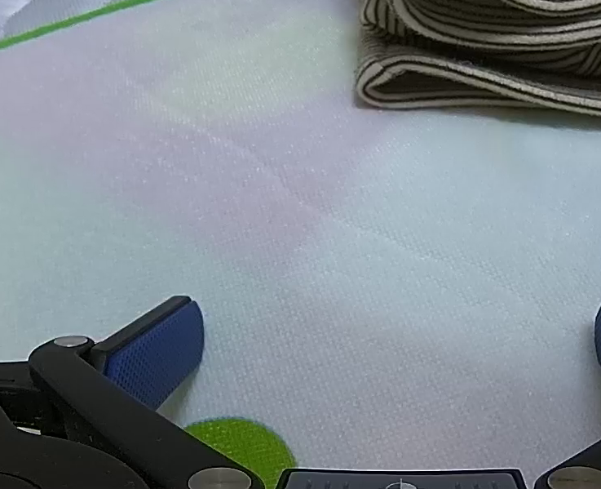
Query: Is the point at (x=253, y=73) more than 400 millimeters from where the picture was taken? Return a boolean.
Result: False
Query: Is the point at (x=536, y=57) more than 370 millimeters from where the picture was taken? Return a boolean.
Result: False
Query: Is the point at (x=294, y=56) more than 470 millimeters from where the picture was taken? Return a boolean.
Result: False
Query: Is the point at (x=123, y=56) more than 470 millimeters from where the picture was taken? Return a boolean.
Result: False
Query: Is the point at (x=392, y=166) more than 100 millimeters from where the picture was taken? Return a boolean.
Result: True
Query: Is the point at (x=167, y=90) more than 400 millimeters from where the picture was taken? Return a boolean.
Result: False
Query: I want to know how far the point at (x=18, y=277) is from the camera.
Result: 170 millimeters
Query: Please give distance of the point at (x=392, y=166) from the point at (x=18, y=277).
Result: 123 millimeters
